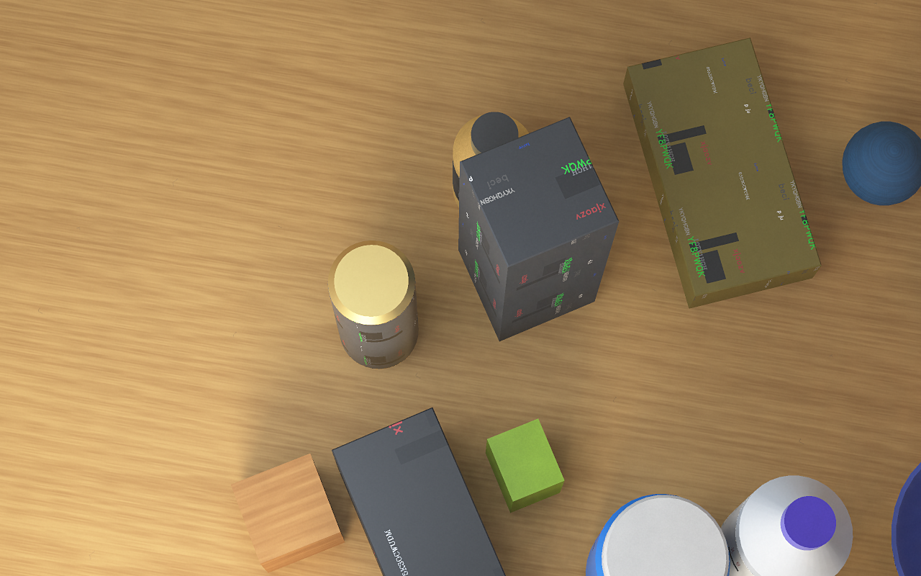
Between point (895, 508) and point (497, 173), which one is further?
point (895, 508)

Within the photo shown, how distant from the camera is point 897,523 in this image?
1193 millimetres

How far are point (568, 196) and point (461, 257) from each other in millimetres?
201

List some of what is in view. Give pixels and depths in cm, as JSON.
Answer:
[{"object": "box", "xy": [720, 173], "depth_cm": 125.5}, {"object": "block", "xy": [524, 465], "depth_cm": 118.6}]

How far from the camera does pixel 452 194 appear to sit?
1286mm

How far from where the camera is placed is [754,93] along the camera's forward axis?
1.27m

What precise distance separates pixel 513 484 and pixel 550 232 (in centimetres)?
18.8

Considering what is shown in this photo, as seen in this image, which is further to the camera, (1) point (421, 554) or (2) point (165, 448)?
(2) point (165, 448)

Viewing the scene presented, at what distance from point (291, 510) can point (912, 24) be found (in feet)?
1.82

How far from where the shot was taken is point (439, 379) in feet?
4.11

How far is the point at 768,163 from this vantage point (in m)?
1.26

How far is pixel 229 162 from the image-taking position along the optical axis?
4.234 feet

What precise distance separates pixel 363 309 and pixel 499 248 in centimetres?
10.1

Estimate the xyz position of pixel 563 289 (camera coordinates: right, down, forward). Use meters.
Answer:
(0.065, 0.001, 1.191)

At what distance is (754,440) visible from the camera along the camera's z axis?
4.080 ft

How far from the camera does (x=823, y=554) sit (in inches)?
43.30

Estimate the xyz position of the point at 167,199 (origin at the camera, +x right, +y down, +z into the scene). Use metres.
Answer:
(-0.201, -0.060, 1.283)

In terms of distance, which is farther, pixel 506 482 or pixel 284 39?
pixel 284 39
